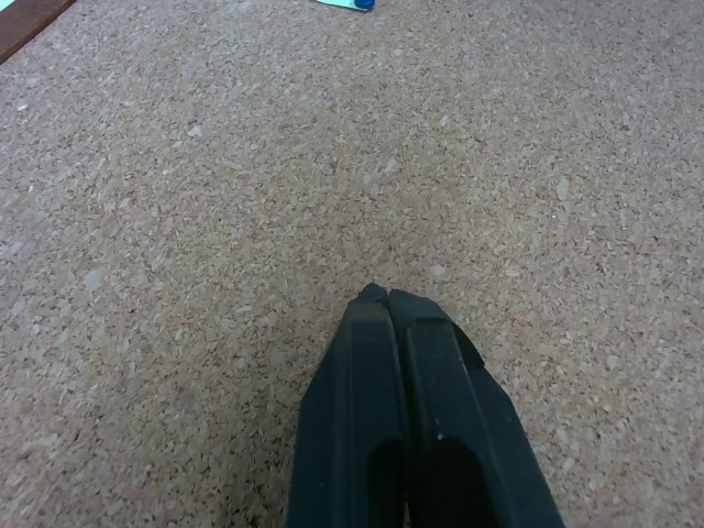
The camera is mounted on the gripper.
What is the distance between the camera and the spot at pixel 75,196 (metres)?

0.123 m

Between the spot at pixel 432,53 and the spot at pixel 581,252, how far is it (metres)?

0.087 m

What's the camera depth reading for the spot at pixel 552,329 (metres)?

0.105 m

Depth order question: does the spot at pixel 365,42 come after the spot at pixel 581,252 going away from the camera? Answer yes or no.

yes

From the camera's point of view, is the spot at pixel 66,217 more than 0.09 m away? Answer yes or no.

yes

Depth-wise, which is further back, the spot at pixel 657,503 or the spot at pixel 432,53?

the spot at pixel 432,53

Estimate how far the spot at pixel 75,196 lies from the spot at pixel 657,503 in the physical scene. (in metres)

0.161 m

